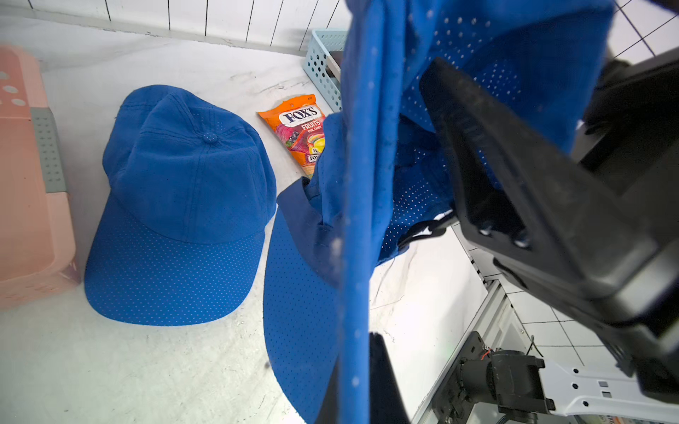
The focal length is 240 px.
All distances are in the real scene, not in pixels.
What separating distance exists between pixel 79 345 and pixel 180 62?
375 mm

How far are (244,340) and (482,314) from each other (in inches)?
20.95

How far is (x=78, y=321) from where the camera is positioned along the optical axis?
22.5 centimetres

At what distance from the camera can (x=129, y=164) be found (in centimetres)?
22.6

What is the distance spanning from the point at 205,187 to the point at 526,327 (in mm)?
801

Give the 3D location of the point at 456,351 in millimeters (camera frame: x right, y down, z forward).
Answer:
(217, 264, 484)

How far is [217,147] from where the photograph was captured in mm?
289

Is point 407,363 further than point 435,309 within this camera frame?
No

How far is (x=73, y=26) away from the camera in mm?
312

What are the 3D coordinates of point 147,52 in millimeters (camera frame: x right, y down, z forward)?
(-301, -224, 354)

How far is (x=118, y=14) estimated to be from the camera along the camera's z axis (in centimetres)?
35.8

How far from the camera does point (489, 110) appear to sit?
0.07 metres

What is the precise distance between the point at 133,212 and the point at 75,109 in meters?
0.16

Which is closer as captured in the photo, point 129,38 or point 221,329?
point 221,329

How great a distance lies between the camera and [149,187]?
23.0cm

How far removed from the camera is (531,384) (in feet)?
1.14

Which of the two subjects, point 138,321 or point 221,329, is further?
point 221,329
